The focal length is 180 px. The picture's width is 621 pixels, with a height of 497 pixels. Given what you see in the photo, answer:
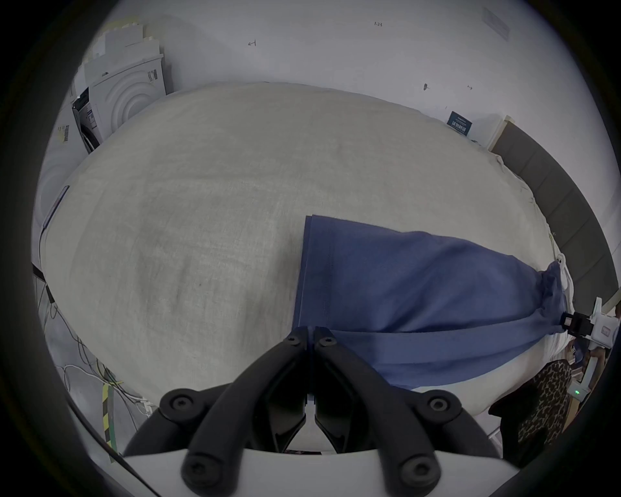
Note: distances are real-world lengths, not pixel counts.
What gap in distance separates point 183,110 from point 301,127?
1.440 feet

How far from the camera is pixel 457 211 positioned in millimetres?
234

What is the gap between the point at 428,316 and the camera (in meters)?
0.133

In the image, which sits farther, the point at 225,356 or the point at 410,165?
the point at 410,165

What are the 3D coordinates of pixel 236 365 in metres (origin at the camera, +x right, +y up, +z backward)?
(-0.053, -0.083, -0.106)

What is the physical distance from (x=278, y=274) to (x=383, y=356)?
10.4 centimetres

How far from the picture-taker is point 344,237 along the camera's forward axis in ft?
0.518

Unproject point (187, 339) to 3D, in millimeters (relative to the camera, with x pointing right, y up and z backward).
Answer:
(-95, -69, -108)

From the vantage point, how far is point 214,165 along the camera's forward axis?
0.213m

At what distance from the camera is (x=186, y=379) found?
9.2cm

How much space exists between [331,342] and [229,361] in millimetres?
79

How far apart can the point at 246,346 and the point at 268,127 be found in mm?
340

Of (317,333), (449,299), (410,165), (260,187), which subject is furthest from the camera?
(410,165)

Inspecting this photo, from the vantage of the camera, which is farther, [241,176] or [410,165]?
[410,165]

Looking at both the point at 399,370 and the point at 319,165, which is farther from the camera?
the point at 319,165

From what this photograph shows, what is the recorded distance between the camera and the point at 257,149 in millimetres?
240

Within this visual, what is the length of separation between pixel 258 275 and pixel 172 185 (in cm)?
18.0

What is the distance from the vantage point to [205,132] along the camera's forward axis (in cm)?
26.9

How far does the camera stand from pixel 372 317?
132 mm

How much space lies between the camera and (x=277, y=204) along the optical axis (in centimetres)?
18.5

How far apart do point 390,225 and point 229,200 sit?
179 mm

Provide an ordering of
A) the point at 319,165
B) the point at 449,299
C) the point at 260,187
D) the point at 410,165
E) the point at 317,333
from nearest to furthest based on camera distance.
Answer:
the point at 317,333, the point at 449,299, the point at 260,187, the point at 319,165, the point at 410,165

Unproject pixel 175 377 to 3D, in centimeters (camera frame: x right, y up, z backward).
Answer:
(-10.3, -9.7, -9.0)
